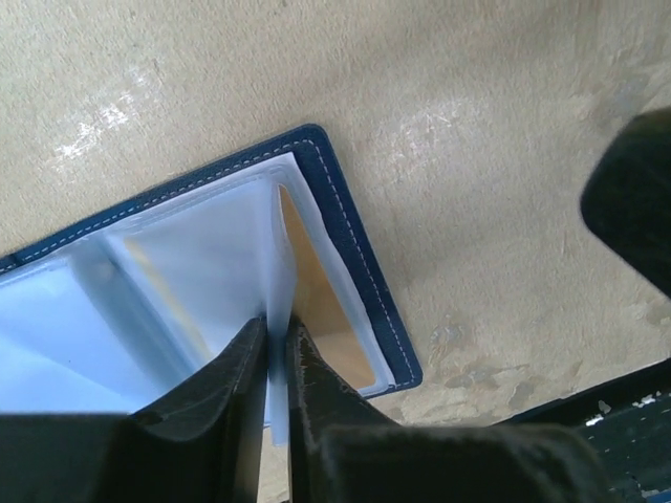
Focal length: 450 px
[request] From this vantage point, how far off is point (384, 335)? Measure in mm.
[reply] Approximately 160 mm.
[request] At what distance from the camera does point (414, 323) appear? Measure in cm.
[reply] Approximately 15.9 cm.
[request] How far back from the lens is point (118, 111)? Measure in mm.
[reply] Approximately 118 mm.
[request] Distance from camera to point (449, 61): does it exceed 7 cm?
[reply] Yep.
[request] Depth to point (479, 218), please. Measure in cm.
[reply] Approximately 14.2 cm.
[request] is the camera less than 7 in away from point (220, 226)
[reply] Yep.
